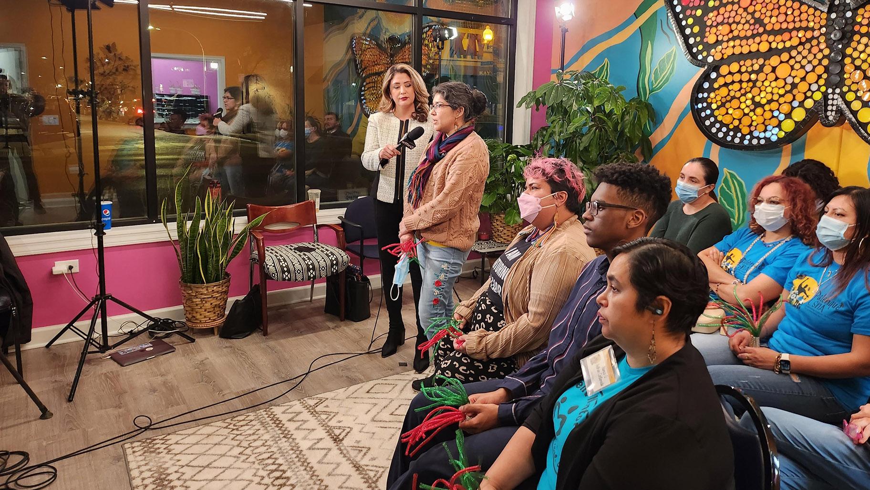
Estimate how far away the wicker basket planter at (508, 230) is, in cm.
529.3
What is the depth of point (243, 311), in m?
4.023
